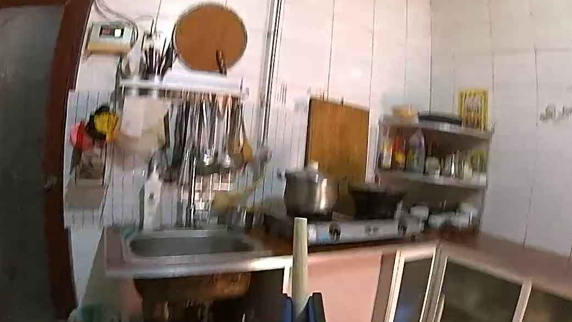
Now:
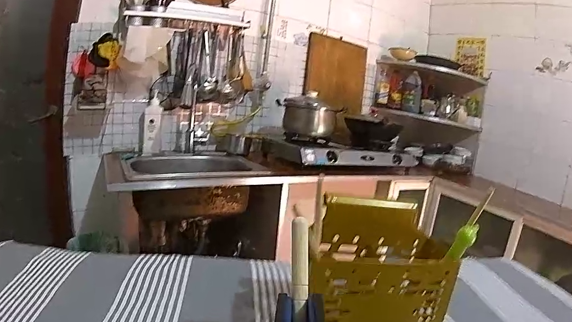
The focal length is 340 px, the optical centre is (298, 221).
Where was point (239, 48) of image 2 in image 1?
[238, 118]
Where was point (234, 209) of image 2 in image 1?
[236, 291]
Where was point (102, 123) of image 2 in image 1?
[102, 195]
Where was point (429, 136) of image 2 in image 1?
[434, 196]
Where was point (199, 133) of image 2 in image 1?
[200, 206]
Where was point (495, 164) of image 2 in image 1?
[502, 221]
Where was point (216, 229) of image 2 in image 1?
[219, 305]
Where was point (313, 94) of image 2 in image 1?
[314, 166]
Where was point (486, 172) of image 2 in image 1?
[493, 230]
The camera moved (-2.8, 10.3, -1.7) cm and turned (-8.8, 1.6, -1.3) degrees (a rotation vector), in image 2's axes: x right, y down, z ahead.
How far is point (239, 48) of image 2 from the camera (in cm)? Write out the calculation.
In image 1: (238, 118)
Lens distortion: too large to triangulate
Depth by eye ≈ 145.7 cm
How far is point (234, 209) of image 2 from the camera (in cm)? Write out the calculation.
In image 1: (236, 291)
Lens distortion: small
Without the rotation = (236, 291) rotated by (8.8, -1.6, 1.3) degrees = (226, 237)
Parallax in y = 237 - 209 = 28 px
Pixels from centre = 237 - 221 = 16 px
Depth = (focal length · move down - pixels from centre · move ahead) / parallax = (340 · 10.3 - 16 · (-1.7)) / 28 = (3502 - (-27.2)) / 28 = 3529.2 / 28 = 126.0 cm
